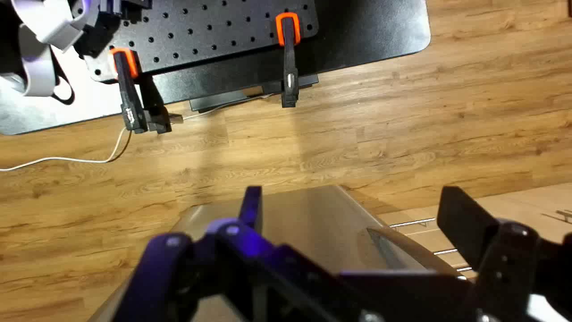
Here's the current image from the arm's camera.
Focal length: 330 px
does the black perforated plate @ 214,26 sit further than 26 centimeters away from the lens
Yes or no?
Yes.
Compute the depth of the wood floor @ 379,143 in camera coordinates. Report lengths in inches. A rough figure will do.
Looks like 65 inches.
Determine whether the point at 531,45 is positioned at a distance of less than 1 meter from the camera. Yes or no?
No.
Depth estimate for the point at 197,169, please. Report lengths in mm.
Around 1593 millimeters.
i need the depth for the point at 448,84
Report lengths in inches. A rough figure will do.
The point at 448,84 sits about 65 inches away.
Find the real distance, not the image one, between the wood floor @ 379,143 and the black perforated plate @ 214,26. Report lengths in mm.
I'd say 1364 millimeters.
